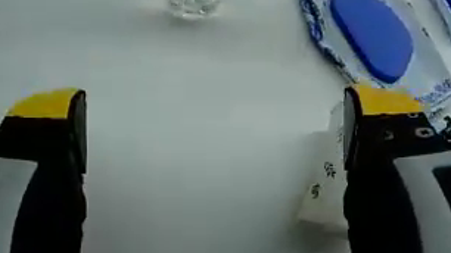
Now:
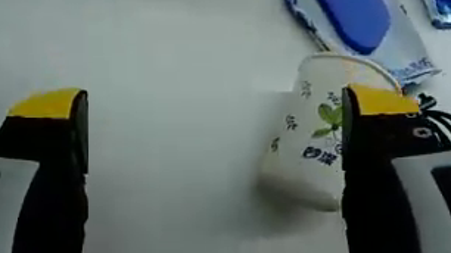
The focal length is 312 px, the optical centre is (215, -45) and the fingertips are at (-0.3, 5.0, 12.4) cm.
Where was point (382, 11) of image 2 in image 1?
[404, 34]
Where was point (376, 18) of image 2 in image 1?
[399, 43]
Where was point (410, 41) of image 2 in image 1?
[433, 64]
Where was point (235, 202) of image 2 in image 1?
[270, 241]
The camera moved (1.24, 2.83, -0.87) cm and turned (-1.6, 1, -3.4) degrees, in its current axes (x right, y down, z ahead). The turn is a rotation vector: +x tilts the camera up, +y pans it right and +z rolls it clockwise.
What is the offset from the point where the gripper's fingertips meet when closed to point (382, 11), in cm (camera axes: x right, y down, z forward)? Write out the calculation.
In image 1: (404, 34)
Lens distortion: too large to triangulate
Depth by eye ≈ 27.8 cm
Right of the camera ≈ 16.8 cm
Down from the camera ≈ 5.5 cm
Offset = (right, down, depth) - fingertips = (16.8, 5.5, 27.8) - (-0.3, 5.0, 12.4) = (17.1, 0.5, 15.4) cm
Would closing now pinch that exact spot? no
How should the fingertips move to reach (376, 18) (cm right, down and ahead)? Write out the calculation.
In image 1: (399, 43)
Lens distortion: too large to triangulate
Depth by eye ≈ 26.8 cm
Right of the camera ≈ 15.5 cm
Down from the camera ≈ 6.0 cm
Offset = (right, down, depth) - fingertips = (15.5, 6.0, 26.8) - (-0.3, 5.0, 12.4) = (15.8, 1.0, 14.4) cm
Would closing now pinch that exact spot? no
